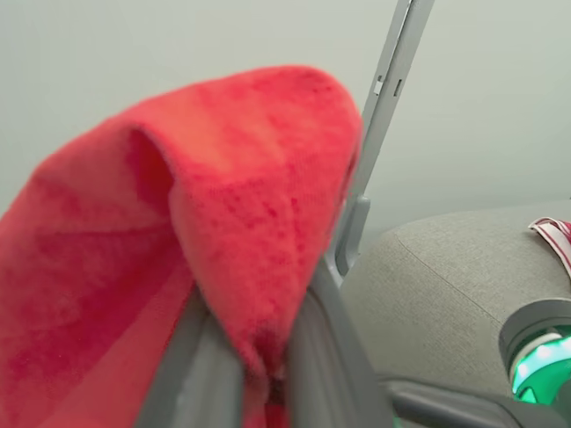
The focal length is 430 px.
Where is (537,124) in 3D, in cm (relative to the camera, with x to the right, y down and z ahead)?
(64.1, -23.1, 111.5)

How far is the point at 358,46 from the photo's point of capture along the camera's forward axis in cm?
73.1

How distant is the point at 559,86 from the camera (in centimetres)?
107.6

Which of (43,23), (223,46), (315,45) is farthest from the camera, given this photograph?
(315,45)

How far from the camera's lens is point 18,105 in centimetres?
50.4

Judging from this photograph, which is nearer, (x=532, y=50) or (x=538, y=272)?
(x=538, y=272)

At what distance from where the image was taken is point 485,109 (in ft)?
3.24

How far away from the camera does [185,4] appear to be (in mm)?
543

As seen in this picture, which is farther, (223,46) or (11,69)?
(223,46)

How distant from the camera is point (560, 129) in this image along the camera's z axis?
1.18 m

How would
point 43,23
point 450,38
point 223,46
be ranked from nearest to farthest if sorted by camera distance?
1. point 43,23
2. point 223,46
3. point 450,38

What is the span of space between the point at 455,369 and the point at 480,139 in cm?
68.5

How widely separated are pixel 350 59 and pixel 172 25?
32.7cm

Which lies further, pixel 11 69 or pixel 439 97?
pixel 439 97

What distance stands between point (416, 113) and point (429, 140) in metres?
0.09

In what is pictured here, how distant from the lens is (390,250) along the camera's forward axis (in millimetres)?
622

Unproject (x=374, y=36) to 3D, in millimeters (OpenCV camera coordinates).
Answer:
(157, -312, 737)

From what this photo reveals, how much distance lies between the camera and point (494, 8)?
834 millimetres

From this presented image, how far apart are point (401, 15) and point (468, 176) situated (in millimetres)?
497

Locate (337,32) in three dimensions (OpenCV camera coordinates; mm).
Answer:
(88, -303, 694)

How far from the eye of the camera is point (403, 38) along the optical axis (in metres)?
0.77

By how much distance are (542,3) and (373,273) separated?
2.377ft

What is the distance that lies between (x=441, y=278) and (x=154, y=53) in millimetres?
478
